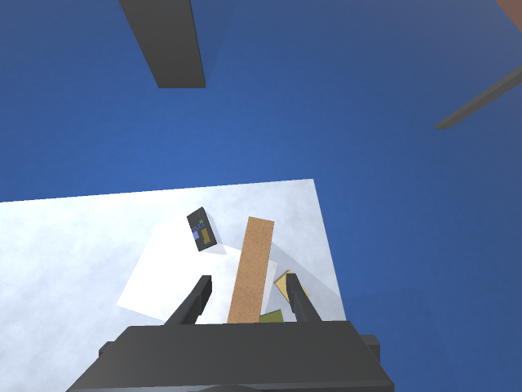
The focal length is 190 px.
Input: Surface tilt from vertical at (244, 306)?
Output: Approximately 90°.
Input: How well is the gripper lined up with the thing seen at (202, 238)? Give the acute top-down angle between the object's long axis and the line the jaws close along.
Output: Approximately 67°.
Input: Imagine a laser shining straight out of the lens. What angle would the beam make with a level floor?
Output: Approximately 70°.
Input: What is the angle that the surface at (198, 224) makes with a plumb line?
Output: Approximately 58°.
